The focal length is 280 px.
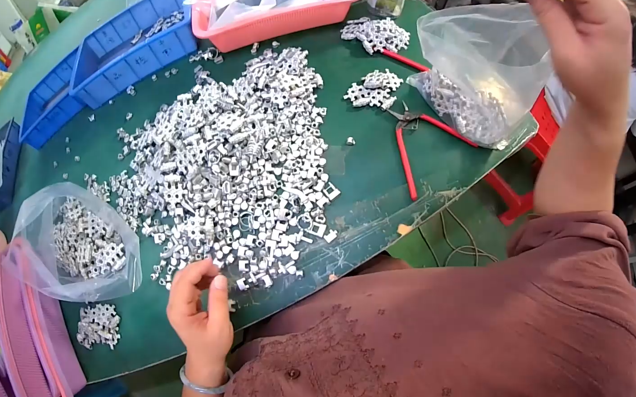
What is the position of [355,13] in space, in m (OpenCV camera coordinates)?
(0.072, -0.374, 0.466)

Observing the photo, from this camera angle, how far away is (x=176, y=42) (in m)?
0.40

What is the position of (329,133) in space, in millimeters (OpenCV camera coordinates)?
(16, -91, 384)

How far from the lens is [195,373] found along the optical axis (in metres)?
0.24

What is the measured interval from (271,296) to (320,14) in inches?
17.79

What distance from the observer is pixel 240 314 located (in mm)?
325

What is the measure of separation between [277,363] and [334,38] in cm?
49.2

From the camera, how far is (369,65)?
1.374 feet

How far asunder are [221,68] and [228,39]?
0.199 feet

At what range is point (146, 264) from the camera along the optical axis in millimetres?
336

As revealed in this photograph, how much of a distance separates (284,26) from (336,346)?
1.560 ft

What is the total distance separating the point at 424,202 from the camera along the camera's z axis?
357 mm

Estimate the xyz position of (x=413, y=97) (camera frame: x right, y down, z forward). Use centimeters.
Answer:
(15.2, -16.0, 40.2)

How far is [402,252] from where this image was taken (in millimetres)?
1065

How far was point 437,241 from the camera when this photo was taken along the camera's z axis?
1.04m

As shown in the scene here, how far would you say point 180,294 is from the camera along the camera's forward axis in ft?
0.78

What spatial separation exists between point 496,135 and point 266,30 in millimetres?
418

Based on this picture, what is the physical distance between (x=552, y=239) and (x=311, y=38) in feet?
1.54
